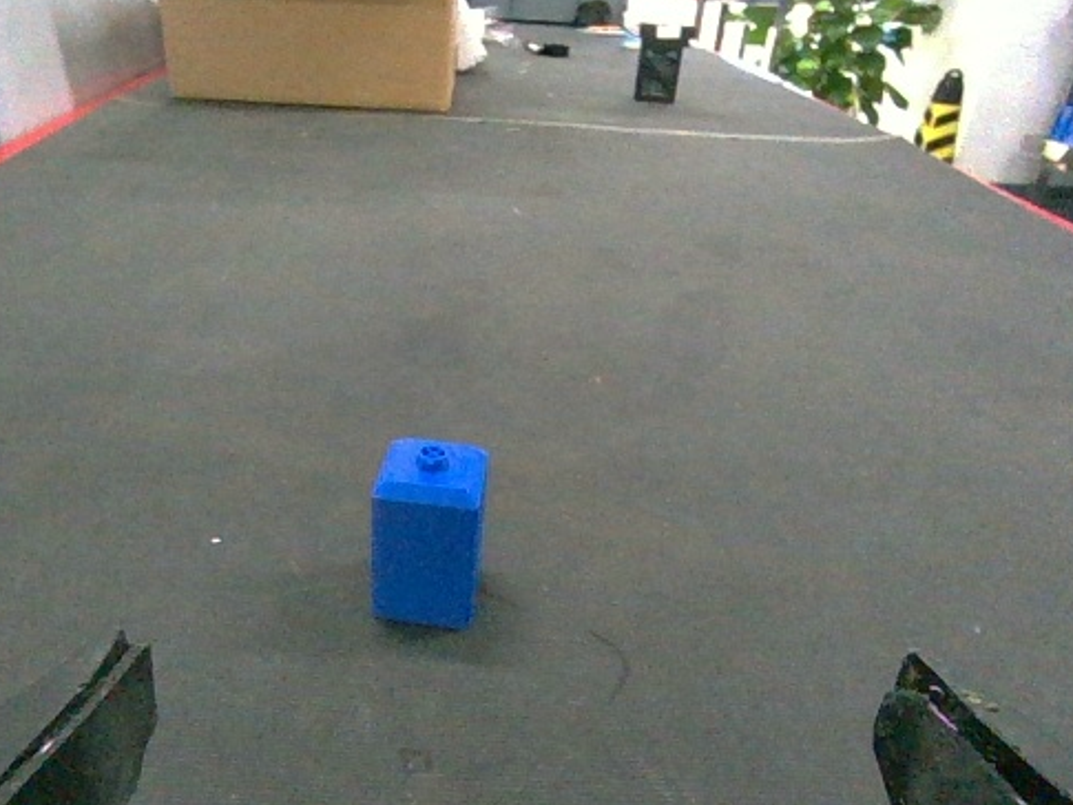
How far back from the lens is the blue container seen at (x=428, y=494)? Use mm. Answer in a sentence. Seen from the camera, the blue container seen at (x=428, y=494) lies at a depth of 370 millimetres.
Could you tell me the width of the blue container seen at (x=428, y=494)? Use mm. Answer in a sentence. A gripper closing on the blue container seen at (x=428, y=494) needs an opening of about 46 millimetres.
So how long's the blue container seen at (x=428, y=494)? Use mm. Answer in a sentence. End to end, the blue container seen at (x=428, y=494) spans about 83 millimetres.
